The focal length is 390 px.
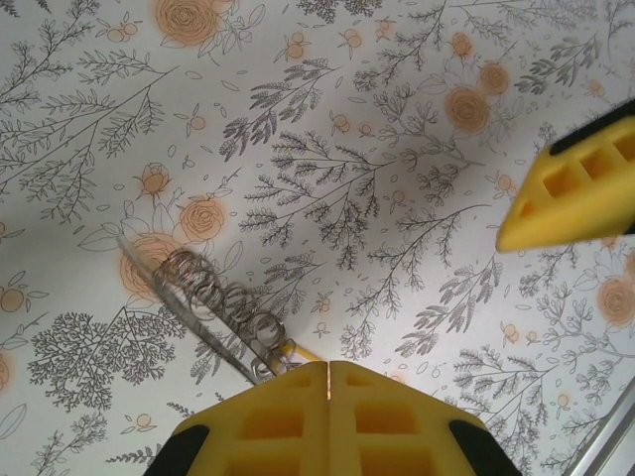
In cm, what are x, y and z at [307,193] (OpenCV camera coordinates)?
(-1.0, -3.1, 26.8)

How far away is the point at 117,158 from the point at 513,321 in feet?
0.993

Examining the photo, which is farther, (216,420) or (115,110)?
(115,110)

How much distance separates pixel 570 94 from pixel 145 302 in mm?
379

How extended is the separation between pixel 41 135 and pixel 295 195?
0.161m

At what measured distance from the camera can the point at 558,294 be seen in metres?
0.306

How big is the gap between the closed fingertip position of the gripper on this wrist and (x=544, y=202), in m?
0.100

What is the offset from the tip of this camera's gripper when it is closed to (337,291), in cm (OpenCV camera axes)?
(1.0, 0.1, 17.1)

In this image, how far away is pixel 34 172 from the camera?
231 mm

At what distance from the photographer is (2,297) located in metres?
0.219

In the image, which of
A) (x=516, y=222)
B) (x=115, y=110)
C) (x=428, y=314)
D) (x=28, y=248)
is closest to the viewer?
(x=516, y=222)

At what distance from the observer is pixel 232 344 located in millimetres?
244

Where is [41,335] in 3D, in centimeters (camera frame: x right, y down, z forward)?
(-16.1, 5.6, 22.1)

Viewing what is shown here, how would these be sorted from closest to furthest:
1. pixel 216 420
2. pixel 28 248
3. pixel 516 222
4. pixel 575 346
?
1. pixel 216 420
2. pixel 516 222
3. pixel 28 248
4. pixel 575 346

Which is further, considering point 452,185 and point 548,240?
point 452,185

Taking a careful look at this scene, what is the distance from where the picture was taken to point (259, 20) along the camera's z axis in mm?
277

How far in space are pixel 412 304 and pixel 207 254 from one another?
0.145 meters

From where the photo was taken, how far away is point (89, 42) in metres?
0.248

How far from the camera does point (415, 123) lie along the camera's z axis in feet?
0.969

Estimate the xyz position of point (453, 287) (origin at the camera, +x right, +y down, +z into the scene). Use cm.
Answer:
(9.8, 3.6, 28.5)

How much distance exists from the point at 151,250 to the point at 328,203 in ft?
0.393

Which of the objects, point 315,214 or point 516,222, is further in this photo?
point 315,214

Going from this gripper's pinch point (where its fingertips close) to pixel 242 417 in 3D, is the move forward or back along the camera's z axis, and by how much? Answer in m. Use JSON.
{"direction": "back", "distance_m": 0.026}

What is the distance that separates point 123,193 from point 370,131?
0.572 feet

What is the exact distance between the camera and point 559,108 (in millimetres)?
330

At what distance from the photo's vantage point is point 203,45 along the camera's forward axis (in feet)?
0.869

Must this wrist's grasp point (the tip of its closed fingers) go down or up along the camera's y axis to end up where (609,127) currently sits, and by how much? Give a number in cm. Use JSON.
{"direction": "up", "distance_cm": 7.2}
